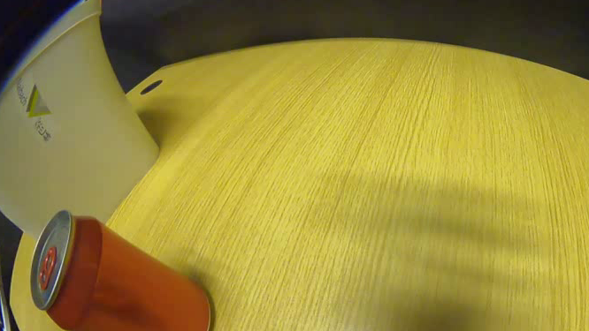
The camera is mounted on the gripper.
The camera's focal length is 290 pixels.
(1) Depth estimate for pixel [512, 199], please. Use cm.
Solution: 15.5 centimeters
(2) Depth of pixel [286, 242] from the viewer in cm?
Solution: 18.1 centimeters
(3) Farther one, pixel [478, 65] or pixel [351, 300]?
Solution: pixel [478, 65]
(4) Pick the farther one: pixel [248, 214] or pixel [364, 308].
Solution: pixel [248, 214]
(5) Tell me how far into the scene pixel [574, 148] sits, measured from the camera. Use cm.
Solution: 17.2 centimeters
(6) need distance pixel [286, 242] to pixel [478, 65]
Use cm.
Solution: 34.7 centimeters
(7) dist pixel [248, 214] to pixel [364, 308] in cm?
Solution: 11.3 centimeters
